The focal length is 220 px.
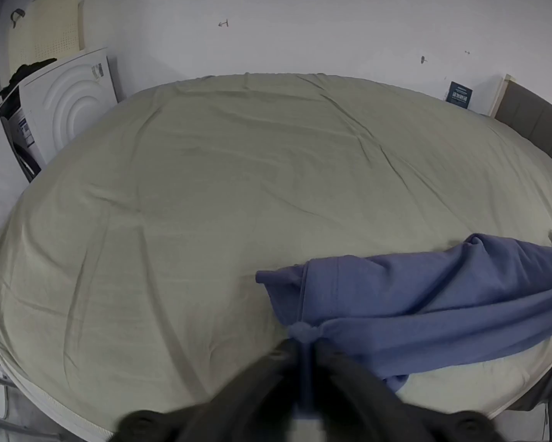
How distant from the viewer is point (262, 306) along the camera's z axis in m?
0.16

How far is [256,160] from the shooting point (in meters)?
0.29

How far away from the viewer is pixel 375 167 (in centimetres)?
27.5

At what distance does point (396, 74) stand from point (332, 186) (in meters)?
1.08

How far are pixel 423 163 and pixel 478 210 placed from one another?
11.4 centimetres

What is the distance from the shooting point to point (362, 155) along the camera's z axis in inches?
11.61

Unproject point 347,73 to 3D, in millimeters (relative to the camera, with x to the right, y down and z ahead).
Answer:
(318, -735, 887)

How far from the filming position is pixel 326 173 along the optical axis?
263 millimetres

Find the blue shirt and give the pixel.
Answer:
(435, 300)

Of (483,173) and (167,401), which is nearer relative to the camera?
(167,401)

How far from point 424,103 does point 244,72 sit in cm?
80.3

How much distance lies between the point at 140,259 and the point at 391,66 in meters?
1.25

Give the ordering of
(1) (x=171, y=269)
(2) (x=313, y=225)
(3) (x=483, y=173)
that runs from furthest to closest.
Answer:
(3) (x=483, y=173) → (2) (x=313, y=225) → (1) (x=171, y=269)

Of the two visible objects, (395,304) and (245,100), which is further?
(245,100)

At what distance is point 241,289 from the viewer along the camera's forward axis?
0.17 m

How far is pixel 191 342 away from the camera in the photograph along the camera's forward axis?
0.455ft

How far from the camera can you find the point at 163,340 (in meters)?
0.14

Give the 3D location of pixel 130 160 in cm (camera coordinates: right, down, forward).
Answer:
(-25.4, -11.0, 32.4)
